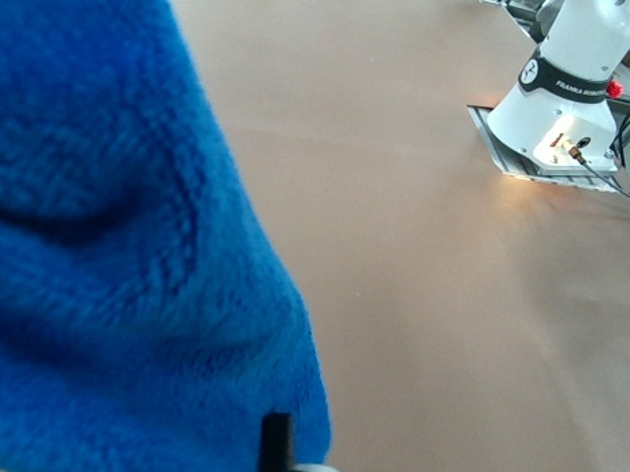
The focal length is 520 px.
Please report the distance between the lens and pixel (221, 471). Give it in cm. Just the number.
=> 10.8
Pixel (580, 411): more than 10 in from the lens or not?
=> yes
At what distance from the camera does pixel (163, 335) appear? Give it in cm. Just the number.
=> 10.0
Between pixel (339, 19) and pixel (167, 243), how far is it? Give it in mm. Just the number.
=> 1116
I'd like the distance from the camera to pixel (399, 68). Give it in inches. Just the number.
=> 40.0
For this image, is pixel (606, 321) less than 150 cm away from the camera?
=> yes
